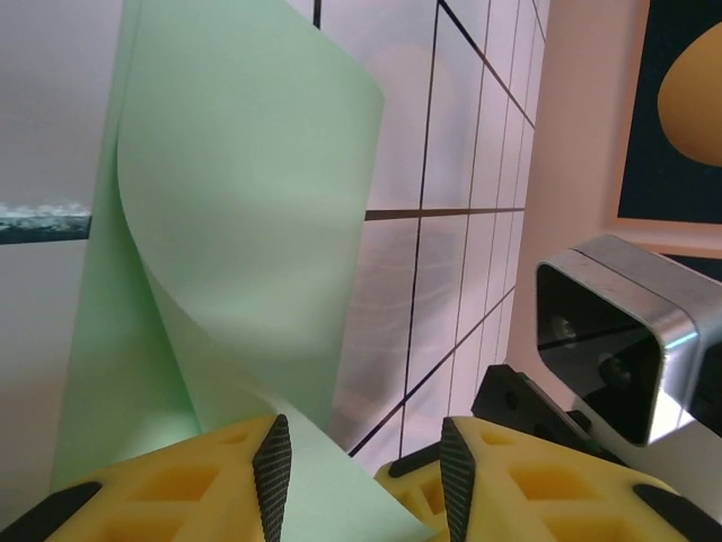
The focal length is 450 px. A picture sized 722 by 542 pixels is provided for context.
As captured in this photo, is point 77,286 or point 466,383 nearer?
point 77,286

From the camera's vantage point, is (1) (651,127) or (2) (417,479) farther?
(1) (651,127)

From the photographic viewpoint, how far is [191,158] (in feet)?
0.31

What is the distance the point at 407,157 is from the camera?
200 mm

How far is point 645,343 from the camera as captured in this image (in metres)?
0.10

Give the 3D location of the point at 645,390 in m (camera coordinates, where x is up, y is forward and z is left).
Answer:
(-0.028, 0.105, -0.068)

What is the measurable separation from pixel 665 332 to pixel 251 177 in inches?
3.96

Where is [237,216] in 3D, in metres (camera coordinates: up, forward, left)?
(0.014, 0.109, 0.030)

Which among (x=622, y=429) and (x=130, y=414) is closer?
(x=130, y=414)

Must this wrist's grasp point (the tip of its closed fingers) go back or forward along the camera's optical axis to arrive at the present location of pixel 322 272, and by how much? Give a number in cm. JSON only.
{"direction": "forward", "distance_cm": 5.3}

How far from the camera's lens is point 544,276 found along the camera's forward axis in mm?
124

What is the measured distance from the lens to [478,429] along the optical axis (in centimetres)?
8.2

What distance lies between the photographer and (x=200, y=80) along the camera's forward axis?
93mm

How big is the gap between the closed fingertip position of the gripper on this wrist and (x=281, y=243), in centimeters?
5.8

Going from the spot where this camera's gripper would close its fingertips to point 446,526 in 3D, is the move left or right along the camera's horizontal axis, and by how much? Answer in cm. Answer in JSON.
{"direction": "right", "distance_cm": 2.2}

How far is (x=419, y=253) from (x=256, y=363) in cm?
12.7

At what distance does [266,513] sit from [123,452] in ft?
0.11

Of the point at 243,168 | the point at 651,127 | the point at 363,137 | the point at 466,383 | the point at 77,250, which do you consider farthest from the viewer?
the point at 651,127

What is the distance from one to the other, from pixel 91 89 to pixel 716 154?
671 mm

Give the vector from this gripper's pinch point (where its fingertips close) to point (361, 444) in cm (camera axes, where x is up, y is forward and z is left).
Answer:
(-4.1, 10.3, 0.0)

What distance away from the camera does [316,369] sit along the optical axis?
0.501ft

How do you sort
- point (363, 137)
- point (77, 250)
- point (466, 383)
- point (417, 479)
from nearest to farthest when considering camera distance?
point (77, 250), point (417, 479), point (363, 137), point (466, 383)

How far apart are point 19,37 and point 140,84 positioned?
0.064 ft

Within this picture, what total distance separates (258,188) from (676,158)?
0.62 meters

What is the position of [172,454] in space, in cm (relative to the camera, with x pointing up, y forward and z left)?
(-2.9, 7.2, 3.0)

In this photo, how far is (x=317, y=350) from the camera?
0.15m

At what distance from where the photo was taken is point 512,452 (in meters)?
0.07
